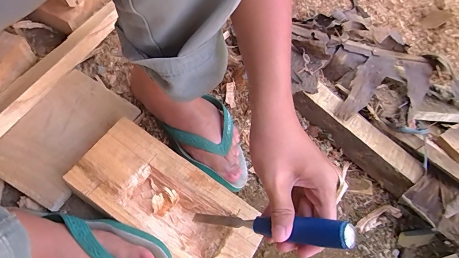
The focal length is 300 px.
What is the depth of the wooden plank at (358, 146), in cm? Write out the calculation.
Edge pixels: (298, 92), (412, 185)
Actual size: about 25.3 cm
Size in the image = sqrt((412 - 298)^2 + (185 - 92)^2) = 147 px
Distance = focal length * actual size / size in the image = 300 * 25.3 / 147 = 51.6 cm
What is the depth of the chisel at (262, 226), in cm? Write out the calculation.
Edge pixels: (192, 218), (356, 236)
Actual size: about 18.4 cm
Size in the image = sqrt((356 - 192)^2 + (236 - 218)^2) = 165 px
Distance = focal length * actual size / size in the image = 300 * 18.4 / 165 = 33.5 cm
